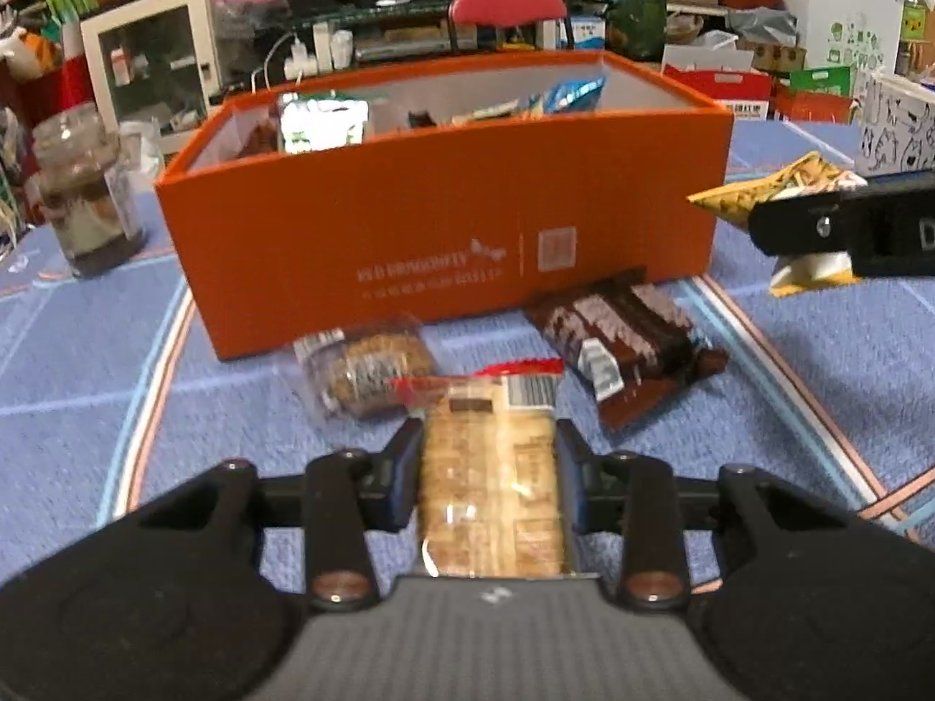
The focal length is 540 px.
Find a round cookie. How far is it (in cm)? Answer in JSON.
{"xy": [361, 372], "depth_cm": 21.7}
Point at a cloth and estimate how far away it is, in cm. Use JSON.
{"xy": [54, 397], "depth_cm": 23.1}
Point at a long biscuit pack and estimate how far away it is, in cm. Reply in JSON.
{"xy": [493, 483], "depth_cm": 12.6}
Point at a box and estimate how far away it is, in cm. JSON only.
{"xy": [448, 224], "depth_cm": 24.4}
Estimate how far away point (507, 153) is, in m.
0.23
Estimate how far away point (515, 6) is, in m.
1.21
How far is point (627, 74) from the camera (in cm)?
34.9
